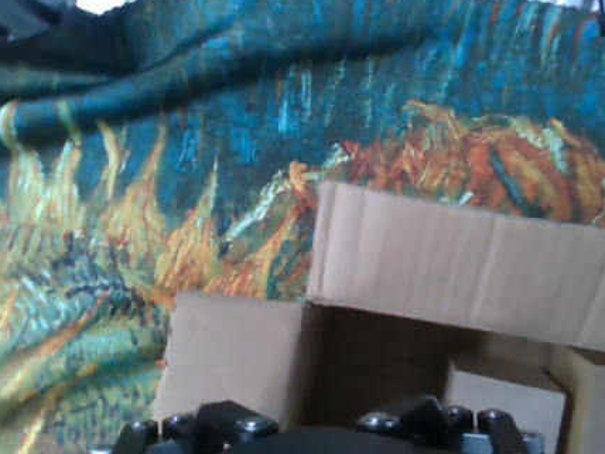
- depth to point column 590, row 423: 332mm.
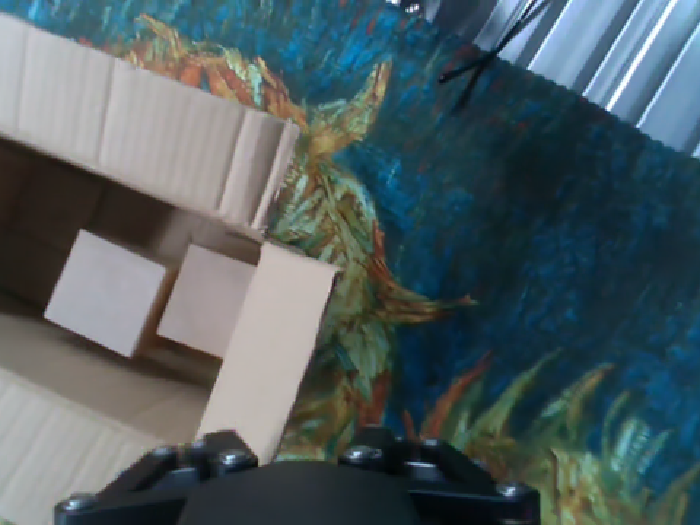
- depth to point column 180, row 108: 294mm.
